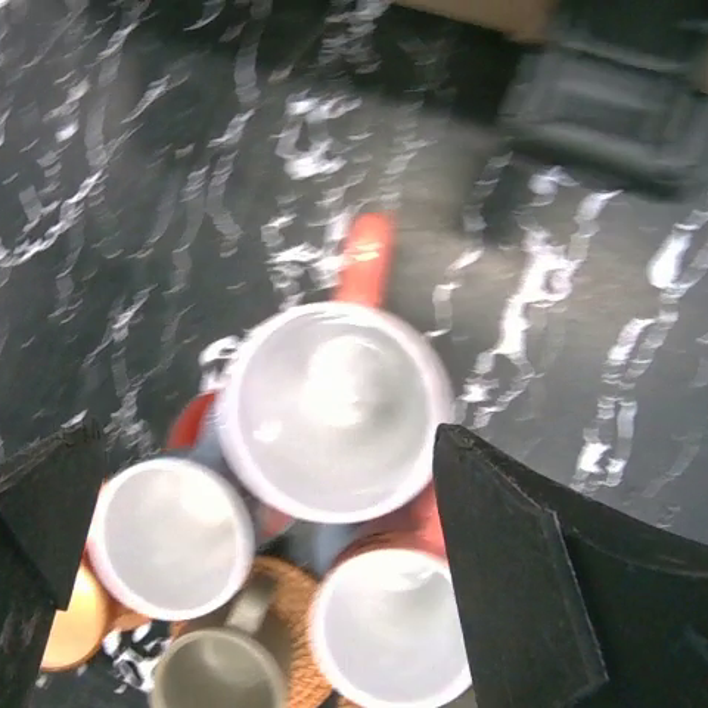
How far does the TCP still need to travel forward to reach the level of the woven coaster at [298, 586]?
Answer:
about 4.7 centimeters
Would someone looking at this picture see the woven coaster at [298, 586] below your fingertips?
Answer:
yes
